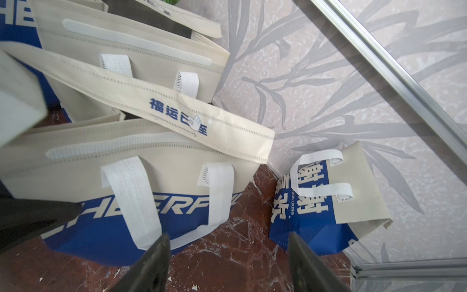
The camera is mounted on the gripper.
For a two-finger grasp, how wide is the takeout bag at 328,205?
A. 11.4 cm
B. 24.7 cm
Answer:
B
